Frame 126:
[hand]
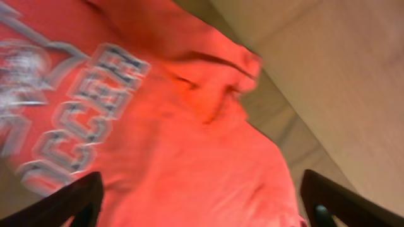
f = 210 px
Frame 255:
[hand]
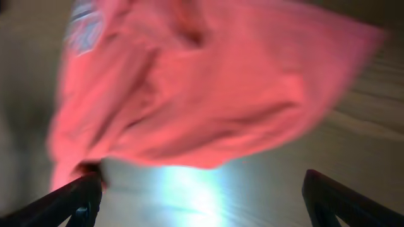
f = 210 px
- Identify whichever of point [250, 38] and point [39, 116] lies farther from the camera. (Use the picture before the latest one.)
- Point [250, 38] is farther.
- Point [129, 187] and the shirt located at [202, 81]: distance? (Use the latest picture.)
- Around 210 millimetres, point to point.
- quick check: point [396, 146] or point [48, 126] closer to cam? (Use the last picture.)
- point [396, 146]
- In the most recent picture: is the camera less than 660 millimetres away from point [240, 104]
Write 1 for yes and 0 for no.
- 1
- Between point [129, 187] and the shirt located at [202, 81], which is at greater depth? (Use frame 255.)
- It's point [129, 187].
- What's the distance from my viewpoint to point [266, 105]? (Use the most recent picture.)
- The camera is 267 millimetres from point [266, 105].
